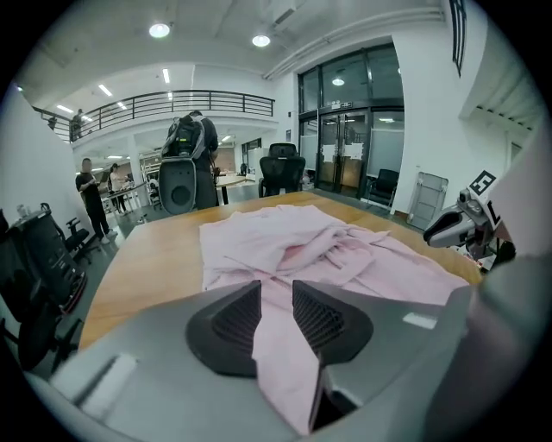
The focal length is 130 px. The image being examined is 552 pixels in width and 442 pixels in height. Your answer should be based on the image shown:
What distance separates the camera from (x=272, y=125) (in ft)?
15.652

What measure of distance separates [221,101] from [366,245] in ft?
18.924

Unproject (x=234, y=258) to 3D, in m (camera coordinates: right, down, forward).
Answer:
(-0.088, 0.088, 0.275)

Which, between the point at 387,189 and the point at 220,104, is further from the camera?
the point at 220,104

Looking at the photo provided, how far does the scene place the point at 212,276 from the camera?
8.84 inches

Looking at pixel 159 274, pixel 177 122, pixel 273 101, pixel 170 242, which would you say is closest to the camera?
pixel 159 274

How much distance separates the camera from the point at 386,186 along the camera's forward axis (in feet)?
8.075

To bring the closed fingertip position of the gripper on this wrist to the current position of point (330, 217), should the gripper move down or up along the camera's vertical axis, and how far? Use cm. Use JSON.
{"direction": "up", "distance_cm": 5.6}

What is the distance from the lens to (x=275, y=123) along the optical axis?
479.5 centimetres

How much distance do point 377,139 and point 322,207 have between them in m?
3.629

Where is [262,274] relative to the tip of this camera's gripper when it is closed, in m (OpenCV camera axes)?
(-0.030, 0.053, 0.124)

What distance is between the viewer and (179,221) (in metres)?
0.485

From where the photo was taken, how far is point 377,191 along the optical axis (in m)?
2.634

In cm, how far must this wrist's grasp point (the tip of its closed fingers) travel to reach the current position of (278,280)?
13.1

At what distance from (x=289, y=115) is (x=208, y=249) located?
18.394ft

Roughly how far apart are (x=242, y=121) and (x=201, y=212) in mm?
5163

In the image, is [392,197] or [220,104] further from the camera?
[220,104]

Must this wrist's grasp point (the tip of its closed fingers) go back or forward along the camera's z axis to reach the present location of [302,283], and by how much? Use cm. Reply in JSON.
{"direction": "back", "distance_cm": 2.0}

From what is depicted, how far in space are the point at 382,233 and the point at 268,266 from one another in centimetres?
35.4

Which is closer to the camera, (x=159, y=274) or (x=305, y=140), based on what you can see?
(x=159, y=274)

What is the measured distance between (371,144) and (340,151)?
94.0cm

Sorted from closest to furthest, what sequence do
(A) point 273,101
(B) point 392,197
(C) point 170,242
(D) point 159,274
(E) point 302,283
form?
1. (E) point 302,283
2. (D) point 159,274
3. (C) point 170,242
4. (B) point 392,197
5. (A) point 273,101

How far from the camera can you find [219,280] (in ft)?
0.718

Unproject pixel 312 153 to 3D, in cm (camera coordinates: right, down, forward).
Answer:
(137.3, -234.4, 427.4)

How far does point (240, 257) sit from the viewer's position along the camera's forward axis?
10.93 inches

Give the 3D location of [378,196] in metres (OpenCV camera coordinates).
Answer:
(2.473, -0.533, 2.599)

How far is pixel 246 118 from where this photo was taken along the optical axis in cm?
414.6
